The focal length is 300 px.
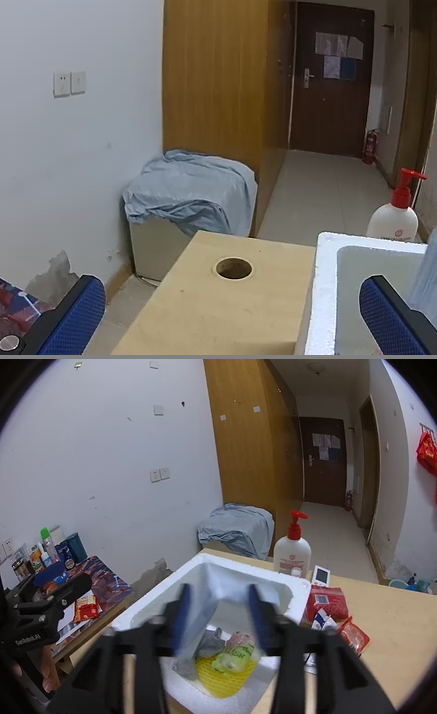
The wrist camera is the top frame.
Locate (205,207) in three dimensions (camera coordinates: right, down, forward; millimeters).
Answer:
(-56, 126, 1306)

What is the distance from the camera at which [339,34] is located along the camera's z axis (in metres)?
3.450

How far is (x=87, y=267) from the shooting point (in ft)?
3.943

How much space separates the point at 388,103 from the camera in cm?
315.7

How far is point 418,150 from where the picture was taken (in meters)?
2.406

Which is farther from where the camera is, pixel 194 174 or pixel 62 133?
pixel 194 174

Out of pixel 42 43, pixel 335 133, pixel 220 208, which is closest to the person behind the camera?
pixel 42 43

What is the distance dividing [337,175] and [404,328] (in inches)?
132.05

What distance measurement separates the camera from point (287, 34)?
257.6 centimetres

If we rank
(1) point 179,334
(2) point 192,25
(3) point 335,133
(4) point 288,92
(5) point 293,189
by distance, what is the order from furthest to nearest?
(3) point 335,133 > (4) point 288,92 > (5) point 293,189 > (2) point 192,25 > (1) point 179,334

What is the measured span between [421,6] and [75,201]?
3090mm

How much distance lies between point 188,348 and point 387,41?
407.6cm

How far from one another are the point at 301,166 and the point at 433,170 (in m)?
1.737

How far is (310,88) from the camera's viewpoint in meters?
3.798

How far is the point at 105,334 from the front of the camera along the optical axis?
3.773 ft

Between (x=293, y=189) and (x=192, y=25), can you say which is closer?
(x=192, y=25)

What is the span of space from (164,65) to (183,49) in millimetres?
148

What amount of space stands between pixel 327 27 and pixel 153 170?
321.4cm

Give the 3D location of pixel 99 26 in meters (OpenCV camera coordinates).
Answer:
(-0.494, -0.622, 1.074)

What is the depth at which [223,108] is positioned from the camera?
1640 millimetres

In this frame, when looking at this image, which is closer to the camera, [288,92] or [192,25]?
[192,25]

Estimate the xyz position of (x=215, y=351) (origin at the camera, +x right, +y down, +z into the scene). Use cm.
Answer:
(-0.5, 20.9, 32.2)

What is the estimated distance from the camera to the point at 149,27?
4.738 ft
